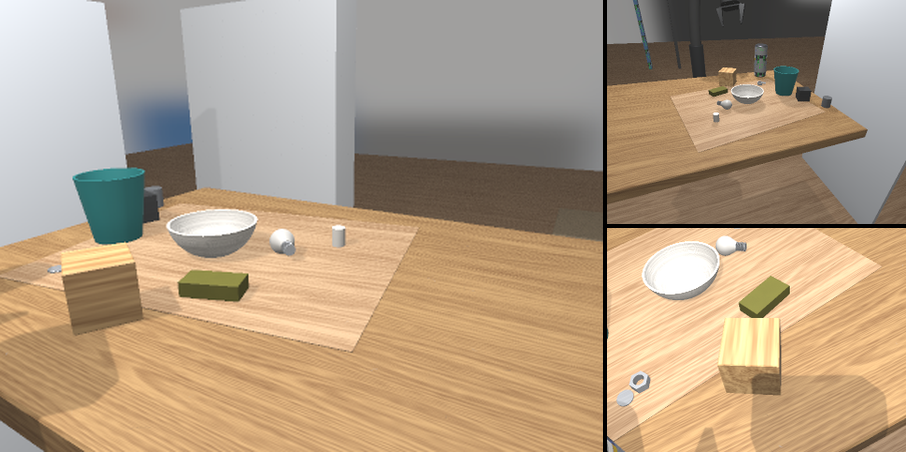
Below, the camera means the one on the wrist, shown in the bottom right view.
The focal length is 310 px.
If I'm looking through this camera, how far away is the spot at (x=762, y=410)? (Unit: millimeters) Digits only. 324
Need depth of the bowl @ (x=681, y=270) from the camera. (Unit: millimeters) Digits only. 449
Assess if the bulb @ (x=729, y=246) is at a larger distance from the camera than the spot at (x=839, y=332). Yes.
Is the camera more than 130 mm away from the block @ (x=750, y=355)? Yes.
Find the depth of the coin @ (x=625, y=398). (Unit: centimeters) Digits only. 33.9
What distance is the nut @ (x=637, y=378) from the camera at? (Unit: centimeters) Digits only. 34.8
